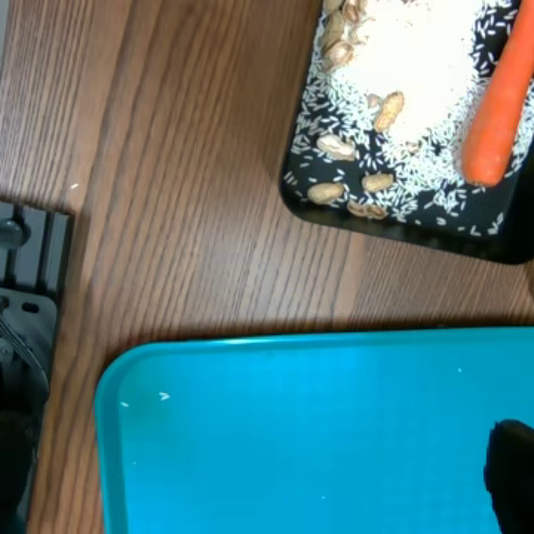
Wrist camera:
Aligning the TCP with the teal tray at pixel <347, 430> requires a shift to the right.
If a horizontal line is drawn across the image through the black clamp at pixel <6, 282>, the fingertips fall below it.
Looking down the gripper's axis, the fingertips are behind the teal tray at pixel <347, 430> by 0.215 m.
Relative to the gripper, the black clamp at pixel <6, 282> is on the left.
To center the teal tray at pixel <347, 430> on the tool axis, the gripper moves 0.069 m right and 0.211 m down.
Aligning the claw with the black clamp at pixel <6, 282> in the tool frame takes 0.161 m left and 0.070 m down.
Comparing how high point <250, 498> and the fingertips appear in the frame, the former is lower.
